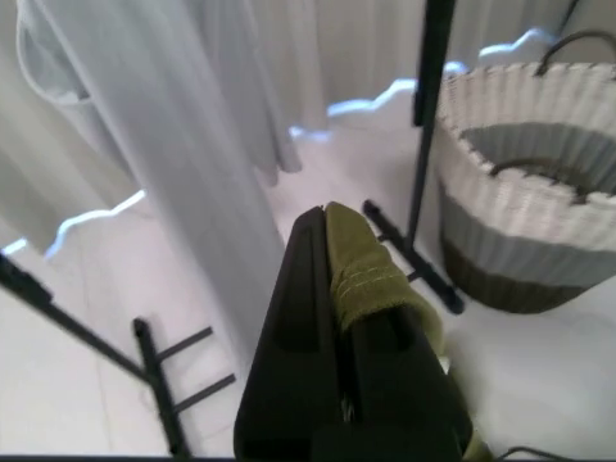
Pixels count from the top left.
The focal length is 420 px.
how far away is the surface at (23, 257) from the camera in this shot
Approx. 128.0 cm.
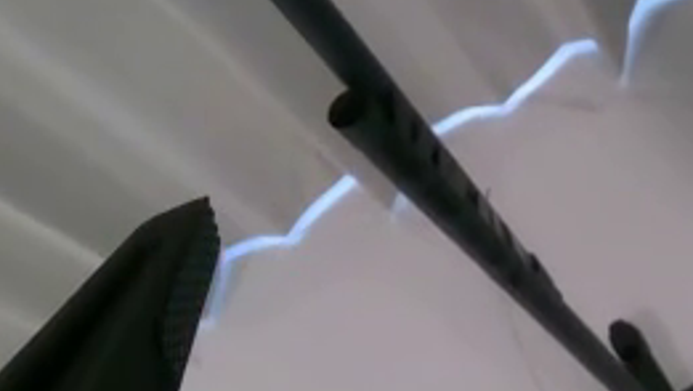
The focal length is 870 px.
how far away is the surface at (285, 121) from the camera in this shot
Approx. 127.2 cm.
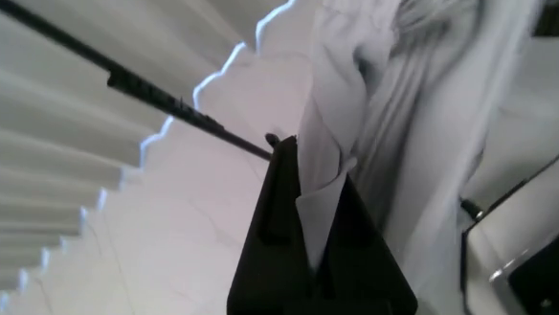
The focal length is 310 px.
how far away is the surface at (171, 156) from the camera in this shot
Approx. 143.1 cm.
